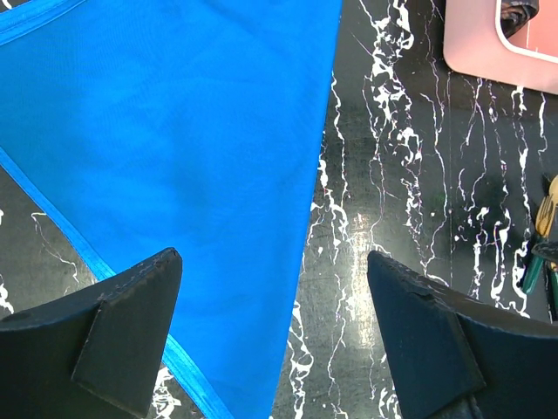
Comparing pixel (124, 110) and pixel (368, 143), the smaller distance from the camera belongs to pixel (124, 110).
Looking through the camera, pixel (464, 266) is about 43.4 centimeters away.
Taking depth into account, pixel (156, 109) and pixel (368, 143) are 22.7 centimeters apart.
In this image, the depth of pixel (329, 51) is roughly 36.6 centimeters.
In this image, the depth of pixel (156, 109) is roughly 31.5 centimeters.
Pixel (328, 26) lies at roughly 36.5 centimeters from the camera.
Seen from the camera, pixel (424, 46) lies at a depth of 40.5 centimeters.
